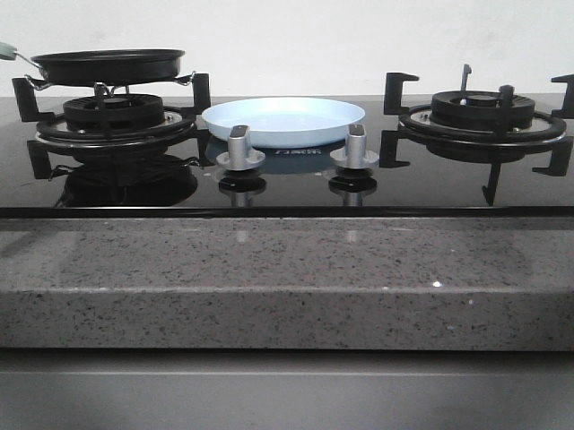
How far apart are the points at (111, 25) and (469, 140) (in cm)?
62.1
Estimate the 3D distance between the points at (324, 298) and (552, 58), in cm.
74.7
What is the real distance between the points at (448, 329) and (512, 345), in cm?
3.8
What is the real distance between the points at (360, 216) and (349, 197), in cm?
5.4
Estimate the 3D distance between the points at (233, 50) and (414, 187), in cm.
41.5
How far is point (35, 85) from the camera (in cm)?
50.2
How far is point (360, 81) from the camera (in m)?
0.773
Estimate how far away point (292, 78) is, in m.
0.775
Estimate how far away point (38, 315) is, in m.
0.240
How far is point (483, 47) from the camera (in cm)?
75.4
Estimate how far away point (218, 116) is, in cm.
53.5
